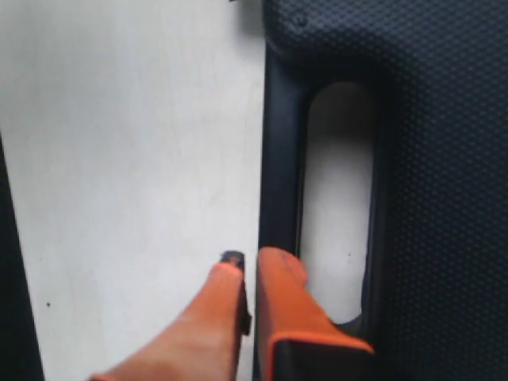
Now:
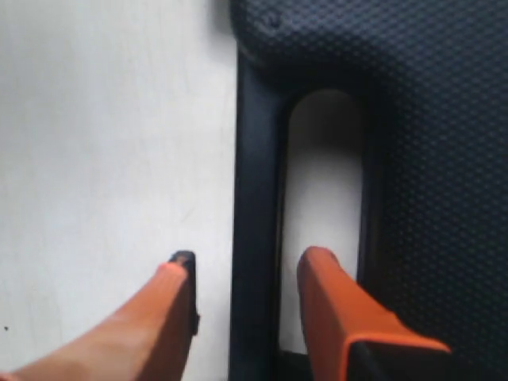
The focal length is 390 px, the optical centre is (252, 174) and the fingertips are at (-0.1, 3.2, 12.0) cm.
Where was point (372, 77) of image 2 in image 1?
[383, 67]
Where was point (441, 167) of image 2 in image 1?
[439, 150]
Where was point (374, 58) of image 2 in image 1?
[385, 51]
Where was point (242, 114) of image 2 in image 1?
[267, 103]
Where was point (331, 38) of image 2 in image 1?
[349, 34]
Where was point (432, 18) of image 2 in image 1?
[435, 16]
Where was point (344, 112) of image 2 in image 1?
[357, 104]
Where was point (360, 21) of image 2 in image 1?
[374, 19]
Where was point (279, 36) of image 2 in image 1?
[305, 33]
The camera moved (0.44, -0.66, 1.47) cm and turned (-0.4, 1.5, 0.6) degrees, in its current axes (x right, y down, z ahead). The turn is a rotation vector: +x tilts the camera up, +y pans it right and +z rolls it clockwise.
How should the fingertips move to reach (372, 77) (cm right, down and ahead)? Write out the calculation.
Same point in image 1: (383, 67)
Lens distortion: small, but the shift is too small to rely on once the turn is undone
Depth by eye ~ 10.9 cm
Right of the camera = (x - centre x) * depth / focal length = (372 - 252) * 10.9 / 390 = 3.4 cm
Down from the camera = (y - centre y) * depth / focal length = (77 - 174) * 10.9 / 390 = -2.7 cm
Offset = (right, down, depth) - fingertips = (3.4, -2.7, 10.9) - (-0.1, 3.2, 12.0) = (3.5, -5.9, -1.1) cm
Is that point where the fingertips would close? no
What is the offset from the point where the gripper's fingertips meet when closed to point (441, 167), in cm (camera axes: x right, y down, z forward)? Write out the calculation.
Same point in image 1: (439, 150)
Lens distortion: small
With the camera's turn undone = (439, 150) rotated by (0.4, -1.5, -0.6) degrees = (426, 146)
Disparity in y = 146 - 167 = -21 px
Pixels from centre = 146 - 174 = -28 px
Depth = (focal length * move down - pixels from centre * move ahead) / disparity = (390 * (-0.66) - (-28) * 1.47) / (-21) = (-257.4 - (-41.16)) / (-21) = -216.24 / (-21) = 10.3 cm
Right of the camera = (x - centre x) * depth / focal length = (441 - 252) * 10.3 / 390 = 5.0 cm
Down from the camera = (y - centre y) * depth / focal length = (167 - 174) * 10.3 / 390 = -0.2 cm
Offset = (right, down, depth) - fingertips = (5.0, -0.2, 10.3) - (-0.1, 3.2, 12.0) = (5.1, -3.4, -1.7) cm
Is that point where the fingertips would close? no
